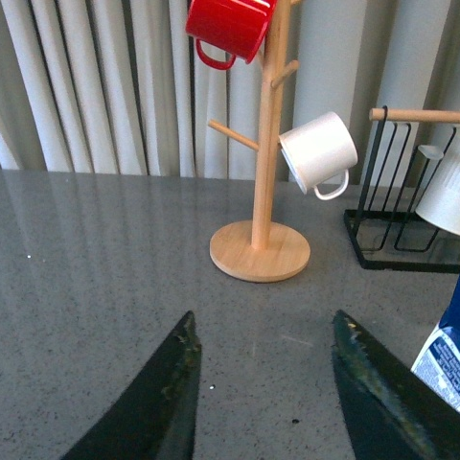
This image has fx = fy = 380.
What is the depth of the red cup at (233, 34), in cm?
34.4
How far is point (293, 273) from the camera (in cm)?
45.2
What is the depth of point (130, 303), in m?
0.411
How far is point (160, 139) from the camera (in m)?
0.665
